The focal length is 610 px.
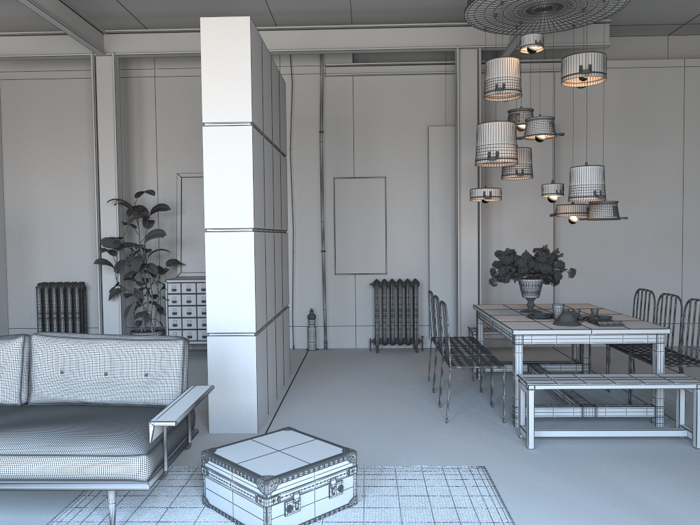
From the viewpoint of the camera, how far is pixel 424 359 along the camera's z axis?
24.9 feet

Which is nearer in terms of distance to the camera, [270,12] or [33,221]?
[270,12]

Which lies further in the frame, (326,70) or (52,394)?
(326,70)

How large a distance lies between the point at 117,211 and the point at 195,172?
3.96 feet

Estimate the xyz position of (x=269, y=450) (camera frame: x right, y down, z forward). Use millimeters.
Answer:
(-464, 1088, 3501)

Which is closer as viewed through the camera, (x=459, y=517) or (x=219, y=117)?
(x=459, y=517)

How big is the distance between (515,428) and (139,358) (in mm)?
2927

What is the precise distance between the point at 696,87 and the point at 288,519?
792 centimetres

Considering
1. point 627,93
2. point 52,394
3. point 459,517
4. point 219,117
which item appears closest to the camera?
point 459,517

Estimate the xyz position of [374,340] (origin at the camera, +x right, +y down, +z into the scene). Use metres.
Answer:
(0.33, 1.05, 8.14)

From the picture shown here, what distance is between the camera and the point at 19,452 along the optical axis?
3.14 metres

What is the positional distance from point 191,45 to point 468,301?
4.76 metres

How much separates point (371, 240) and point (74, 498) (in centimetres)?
535

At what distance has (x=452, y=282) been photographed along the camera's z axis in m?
8.15

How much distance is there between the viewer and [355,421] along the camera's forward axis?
5.07 meters

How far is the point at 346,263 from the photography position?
27.3 feet

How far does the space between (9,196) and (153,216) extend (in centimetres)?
204

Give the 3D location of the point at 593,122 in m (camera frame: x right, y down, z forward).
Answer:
(3.27, -1.88, 8.17)

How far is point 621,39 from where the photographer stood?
8556mm

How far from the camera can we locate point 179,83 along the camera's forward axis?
830cm

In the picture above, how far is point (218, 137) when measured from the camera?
185 inches

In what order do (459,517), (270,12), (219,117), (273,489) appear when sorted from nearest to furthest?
(273,489) < (459,517) < (219,117) < (270,12)

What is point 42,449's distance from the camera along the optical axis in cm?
315
